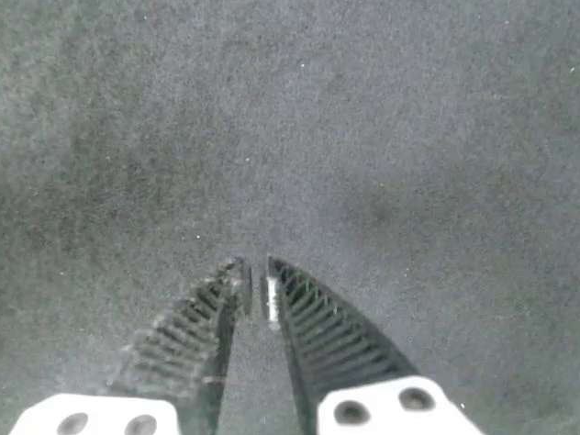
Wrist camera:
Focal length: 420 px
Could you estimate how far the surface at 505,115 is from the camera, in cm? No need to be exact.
17 centimetres
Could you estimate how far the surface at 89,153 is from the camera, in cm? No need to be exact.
16 centimetres
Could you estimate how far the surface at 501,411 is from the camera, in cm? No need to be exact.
21 centimetres
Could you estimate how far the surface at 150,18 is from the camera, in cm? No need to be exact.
15 centimetres
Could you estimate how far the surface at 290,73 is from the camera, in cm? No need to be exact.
16 centimetres
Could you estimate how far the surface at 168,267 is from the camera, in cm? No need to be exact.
18 centimetres
